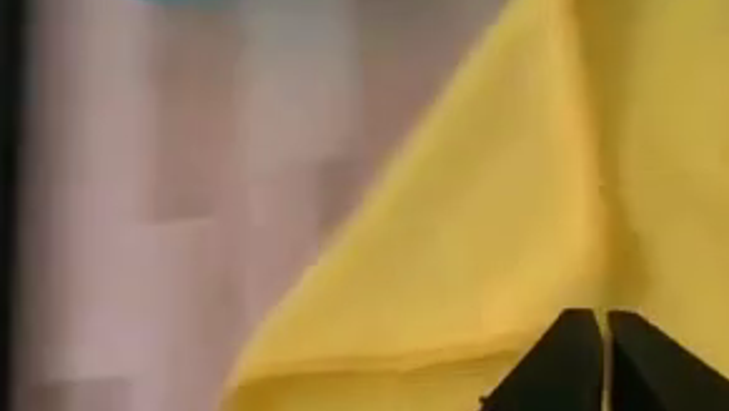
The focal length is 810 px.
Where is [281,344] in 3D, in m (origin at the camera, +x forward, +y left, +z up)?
(0.282, 0.026, -0.046)

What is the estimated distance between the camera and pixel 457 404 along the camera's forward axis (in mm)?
252

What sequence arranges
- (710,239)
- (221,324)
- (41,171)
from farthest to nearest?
(41,171)
(221,324)
(710,239)

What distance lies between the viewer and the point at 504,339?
24.9cm

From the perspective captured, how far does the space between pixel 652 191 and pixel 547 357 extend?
0.541ft

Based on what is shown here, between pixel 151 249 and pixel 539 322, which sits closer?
pixel 539 322

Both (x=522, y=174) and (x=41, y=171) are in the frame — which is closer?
(x=522, y=174)

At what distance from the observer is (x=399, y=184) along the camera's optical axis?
273 mm

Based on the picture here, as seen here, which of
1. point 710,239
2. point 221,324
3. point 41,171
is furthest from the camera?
point 41,171

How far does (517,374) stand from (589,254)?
0.17m

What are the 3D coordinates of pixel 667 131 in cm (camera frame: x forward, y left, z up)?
(23.7, -9.3, 2.3)

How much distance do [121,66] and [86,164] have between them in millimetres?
39

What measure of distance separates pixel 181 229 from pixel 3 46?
0.11 m

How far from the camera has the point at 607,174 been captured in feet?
0.80

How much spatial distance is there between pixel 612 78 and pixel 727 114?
38 millimetres

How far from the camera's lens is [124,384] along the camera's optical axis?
306mm

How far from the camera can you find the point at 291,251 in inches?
11.27

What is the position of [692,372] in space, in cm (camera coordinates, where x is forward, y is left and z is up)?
(7.9, -3.4, -1.7)

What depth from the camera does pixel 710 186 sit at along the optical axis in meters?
0.23

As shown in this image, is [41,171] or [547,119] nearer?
[547,119]

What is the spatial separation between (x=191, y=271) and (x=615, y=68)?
0.533 ft

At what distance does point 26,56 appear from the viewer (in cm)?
35.3

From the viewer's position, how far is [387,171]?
27.6 cm
